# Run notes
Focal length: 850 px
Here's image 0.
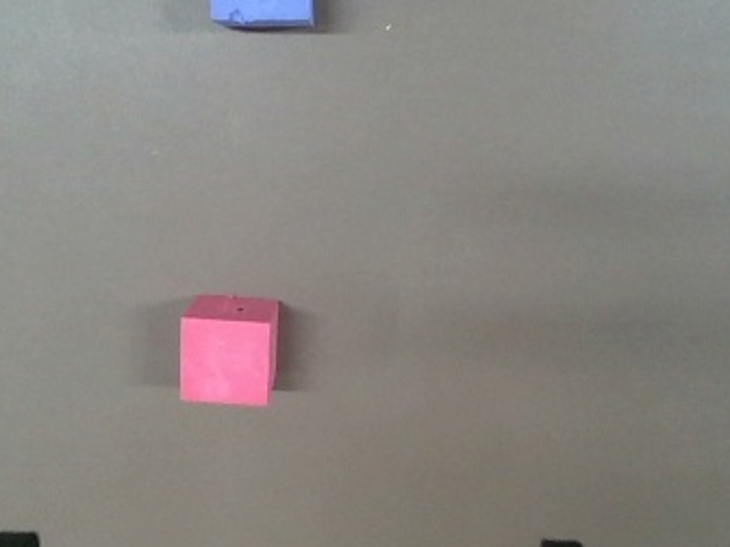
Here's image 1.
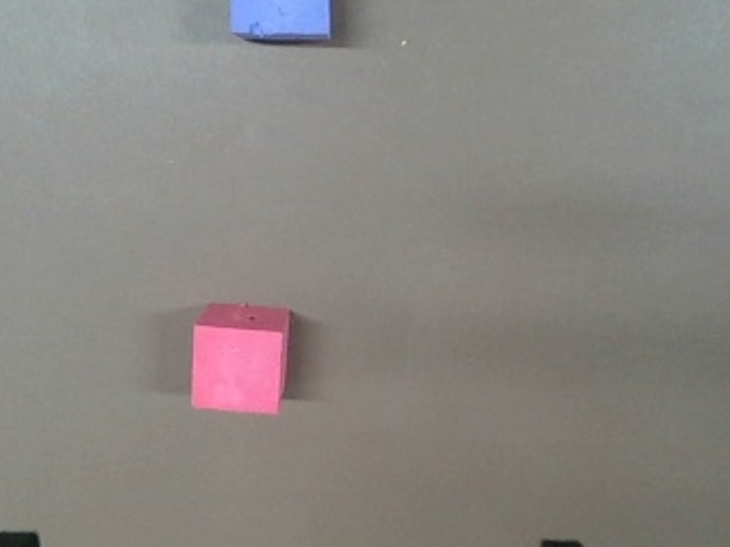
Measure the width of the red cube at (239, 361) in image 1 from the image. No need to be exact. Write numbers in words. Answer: Sixty-six millimetres
